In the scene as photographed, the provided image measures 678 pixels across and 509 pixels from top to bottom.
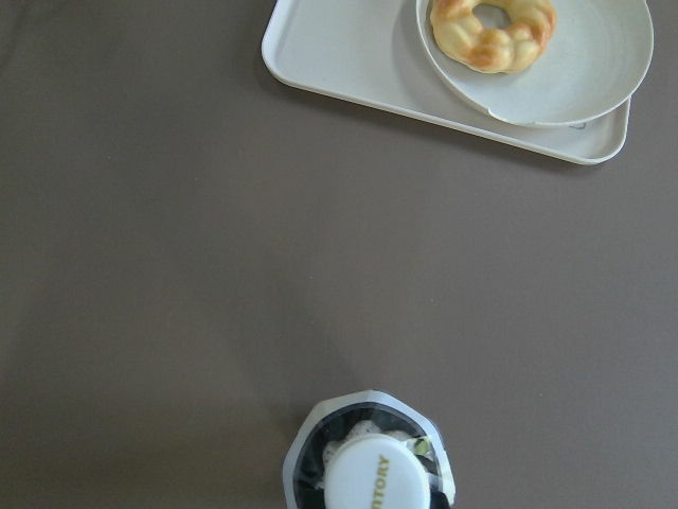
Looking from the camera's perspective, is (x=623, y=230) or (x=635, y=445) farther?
(x=623, y=230)

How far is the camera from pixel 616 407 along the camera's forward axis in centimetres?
35.3

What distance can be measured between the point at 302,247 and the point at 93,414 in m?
0.18

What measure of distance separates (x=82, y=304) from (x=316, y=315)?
0.558 feet

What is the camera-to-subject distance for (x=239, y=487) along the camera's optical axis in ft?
1.08

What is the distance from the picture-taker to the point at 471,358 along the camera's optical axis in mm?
357

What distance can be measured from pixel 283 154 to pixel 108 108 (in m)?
0.15

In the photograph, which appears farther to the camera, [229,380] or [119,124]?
[119,124]

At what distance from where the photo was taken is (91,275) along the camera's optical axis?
36.3 cm

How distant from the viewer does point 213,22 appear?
42.3cm

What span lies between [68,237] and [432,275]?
0.28m

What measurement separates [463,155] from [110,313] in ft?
0.97

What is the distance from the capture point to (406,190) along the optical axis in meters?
0.39

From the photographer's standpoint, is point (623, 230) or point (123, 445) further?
point (623, 230)

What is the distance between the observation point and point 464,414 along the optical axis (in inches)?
13.67

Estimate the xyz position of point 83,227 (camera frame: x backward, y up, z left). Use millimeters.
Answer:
(-372, 23, 194)

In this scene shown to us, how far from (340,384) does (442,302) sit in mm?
96

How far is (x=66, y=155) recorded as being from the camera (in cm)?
38.7

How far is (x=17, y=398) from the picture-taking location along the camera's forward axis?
340 millimetres

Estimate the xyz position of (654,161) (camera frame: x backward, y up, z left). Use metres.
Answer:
(-0.406, 0.079, -0.260)

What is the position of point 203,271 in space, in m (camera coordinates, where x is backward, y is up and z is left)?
(-0.367, -0.011, 0.101)
